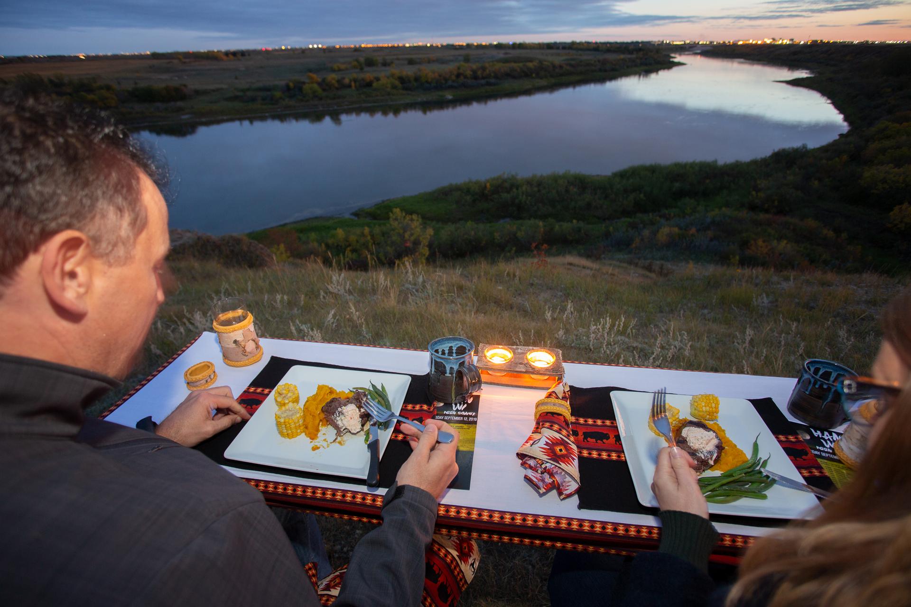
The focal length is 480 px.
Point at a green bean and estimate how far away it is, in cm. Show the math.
Location: (739, 481)
Opposite edges: (705, 496), (771, 458)
Span in the image = sqrt((771 - 705)**2 + (496 - 458)**2) = 76 px
Real span ~ 10.7 cm
Depth = focal length * real span / span in the image = 480 * 10.7 / 76 = 67.6 cm
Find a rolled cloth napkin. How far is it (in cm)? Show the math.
Location: (551, 446)
Opposite edges: (548, 491), (557, 382)
Span in the image = sqrt((557 - 548)**2 + (491 - 382)**2) = 109 px
Real span ~ 16.1 cm
Depth = focal length * real span / span in the image = 480 * 16.1 / 109 = 70.9 cm
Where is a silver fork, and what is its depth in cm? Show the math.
Location: (389, 416)
Opposite edges: (364, 405), (452, 439)
Span in the image = sqrt((452 - 364)**2 + (439 - 405)**2) = 94 px
Real span ~ 15.6 cm
Depth = focal length * real span / span in the image = 480 * 15.6 / 94 = 79.7 cm
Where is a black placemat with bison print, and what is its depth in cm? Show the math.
Location: (616, 470)
Opposite edges: (580, 451), (823, 470)
Span in the image = sqrt((823 - 580)**2 + (470 - 451)**2) = 244 px
Real span ~ 38.1 cm
Depth = focal length * real span / span in the image = 480 * 38.1 / 244 = 75.0 cm
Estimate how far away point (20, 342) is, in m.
0.455
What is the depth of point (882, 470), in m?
0.434
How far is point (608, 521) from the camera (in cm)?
65.2
